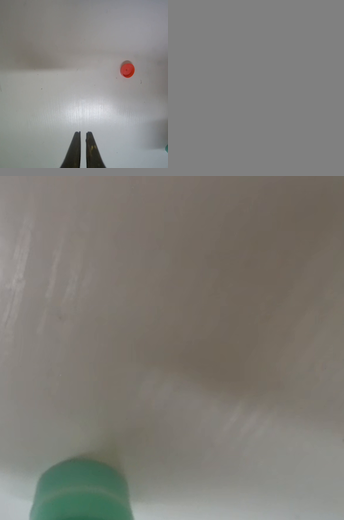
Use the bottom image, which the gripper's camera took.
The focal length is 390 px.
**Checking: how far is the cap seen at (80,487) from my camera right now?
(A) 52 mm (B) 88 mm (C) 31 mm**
(B)

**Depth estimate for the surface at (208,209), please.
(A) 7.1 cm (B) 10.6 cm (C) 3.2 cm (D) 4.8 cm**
(A)

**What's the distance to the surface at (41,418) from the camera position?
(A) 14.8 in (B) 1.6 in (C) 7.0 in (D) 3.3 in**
(D)

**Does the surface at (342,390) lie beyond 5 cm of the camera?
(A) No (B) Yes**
(B)

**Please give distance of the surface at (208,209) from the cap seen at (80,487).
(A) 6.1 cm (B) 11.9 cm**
(A)

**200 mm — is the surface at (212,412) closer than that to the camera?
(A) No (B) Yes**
(B)

